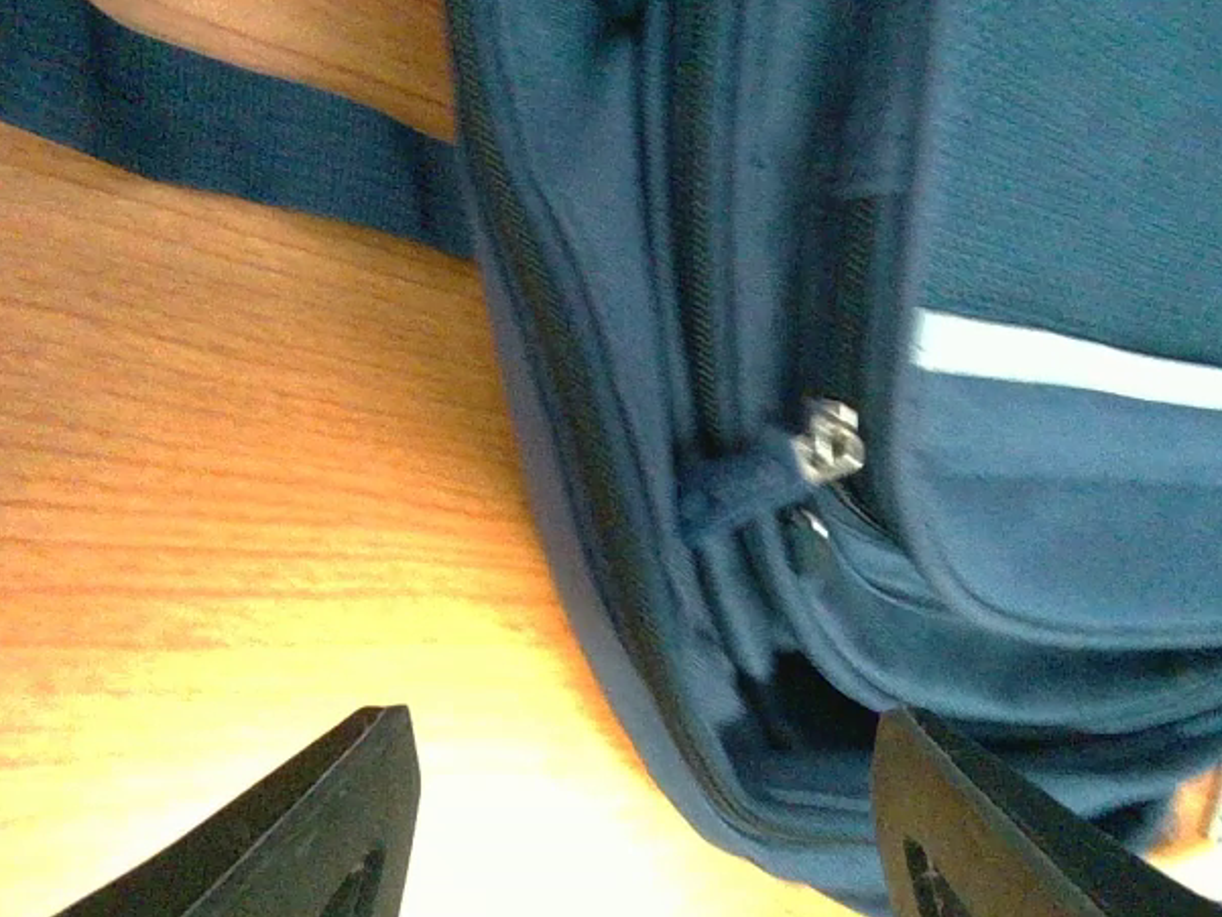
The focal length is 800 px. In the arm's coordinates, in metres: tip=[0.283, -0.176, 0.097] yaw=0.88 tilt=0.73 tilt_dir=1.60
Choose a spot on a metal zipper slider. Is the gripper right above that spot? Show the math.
Metal zipper slider: at (830, 444)
Spot straight below the gripper: (423, 645)
Offset right in the picture ≈ 0.056 m
Offset up in the picture ≈ 0.040 m
Picture right, in the arm's axes = (cos(yaw), sin(yaw)) = (cos(0.88), sin(0.88)) = (0.637, 0.771)
Picture up, in the arm's axes = (-sin(yaw), cos(yaw)) = (-0.771, 0.637)
Move = offset right × picture right + offset up × picture up = 0.056 × (0.637, 0.771) + 0.040 × (-0.771, 0.637) = (0.005, 0.069) m
New position = tip + move = (0.283, -0.176) + (0.005, 0.069) = (0.288, -0.107) m
Distance to move = √(0.005² + 0.069²) = 0.069 m
Lined up (within 0.02 m)? 0.069 ≥ 0.02, so no
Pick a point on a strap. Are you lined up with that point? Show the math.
Strap: at (200, 143)
Spot straight below the gripper: (423, 645)
Offset right in the picture ≈ -0.042 m
Offset up in the picture ≈ 0.094 m
Picture right, in the arm's axes = (cos(yaw), sin(yaw)) = (cos(0.88), sin(0.88)) = (0.637, 0.771)
Picture up, in the arm's axes = (-sin(yaw), cos(yaw)) = (-0.771, 0.637)
Move = offset right × picture right + offset up × picture up = -0.042 × (0.637, 0.771) + 0.094 × (-0.771, 0.637) = (-0.099, 0.027) m
New position = tip + move = (0.283, -0.176) + (-0.099, 0.027) = (0.184, -0.149) m
Distance to move = √((-0.099)² + 0.027²) = 0.103 m
Lined up (within 0.02 m)? 0.103 ≥ 0.02, so no
